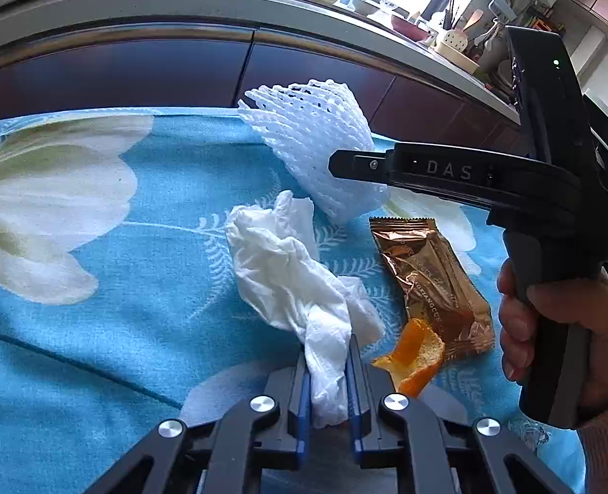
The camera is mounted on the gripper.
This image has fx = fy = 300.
**Which of the two, the gold wrapper at column 431, row 279 or the crumpled tissue at column 289, row 274, is further from the camera?
a: the gold wrapper
b: the crumpled tissue**
a: the gold wrapper

**The bench at column 78, row 334: more than 20 cm from the lens or not?
a: No
b: Yes**
a: No

**What is the true 3D distance from the bench at column 78, row 334 to the gold wrapper at column 431, row 279?
a: 36.3 cm
b: 5.2 cm
c: 10.0 cm
d: 19.0 cm**
d: 19.0 cm

**As seen in the photo, which lies farther from the camera: point column 434, row 185 or point column 432, row 252?
a: point column 434, row 185
b: point column 432, row 252**
b: point column 432, row 252

**Quick one: point column 360, row 491 nearer the lens than point column 174, row 281?
a: Yes
b: No**
a: Yes

